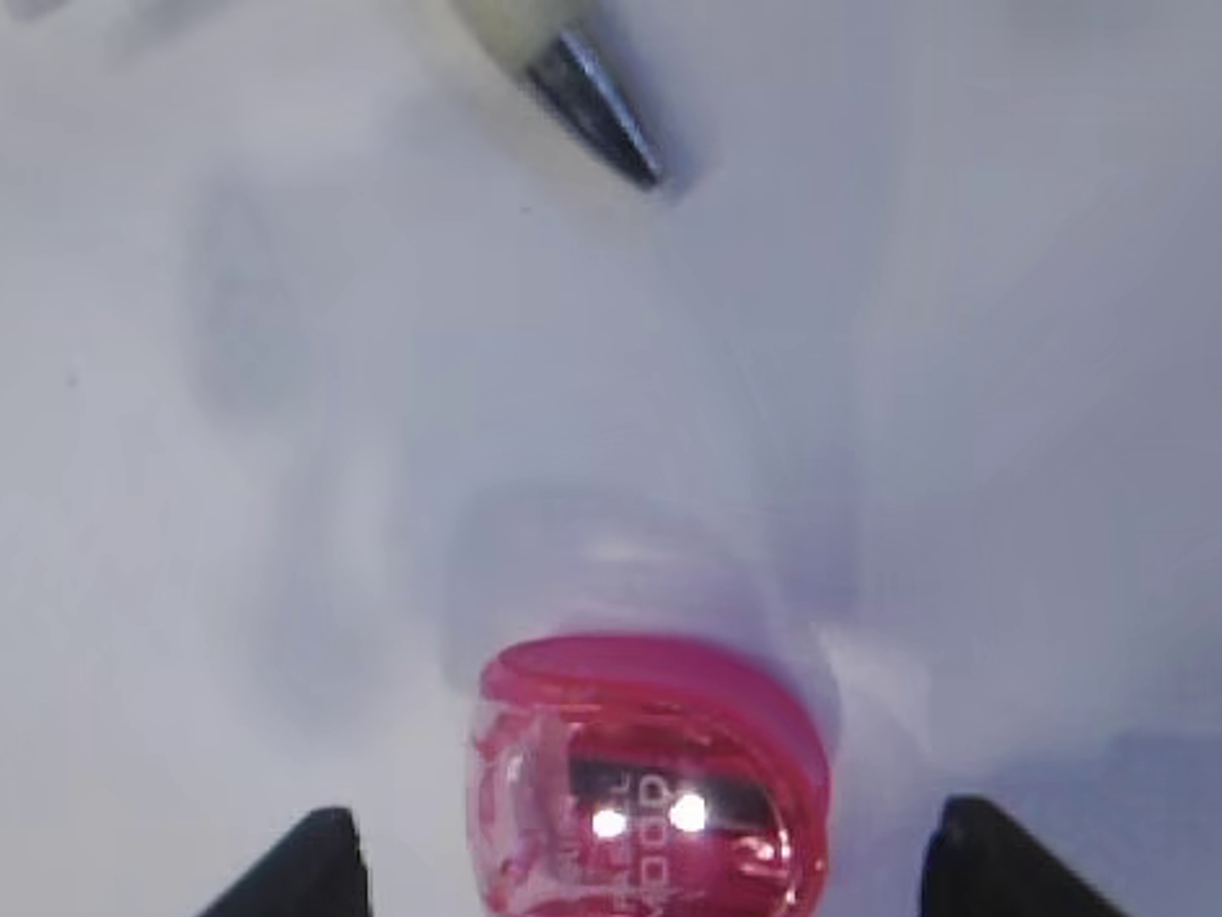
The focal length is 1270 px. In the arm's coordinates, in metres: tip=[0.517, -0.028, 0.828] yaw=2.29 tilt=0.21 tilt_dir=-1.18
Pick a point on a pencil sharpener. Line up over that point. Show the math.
Pencil sharpener: pixel (648, 840)
Spot straight below the gripper: (660, 759)
Offset right in the image ≈ -0.002 m
Offset up in the image ≈ -0.009 m
Image right, in the arm's axes = (cos(yaw), sin(yaw)) = (cos(2.29), sin(2.29)) = (-0.659, 0.752)
Image up, in the arm's axes = (-sin(yaw), cos(yaw)) = (-0.752, -0.659)
Move = offset right × image right + offset up × image up = -0.002 × (-0.659, 0.752) + (-0.009) × (-0.752, -0.659) = (0.008, 0.004) m
Target = tip + move = (0.517, -0.028) + (0.008, 0.004) = (0.525, -0.024) m
Length of the move = √(0.008² + 0.004²) = 0.009 m
Lined up to begin with (within 0.02 m)? 0.009 < 0.02, so yes
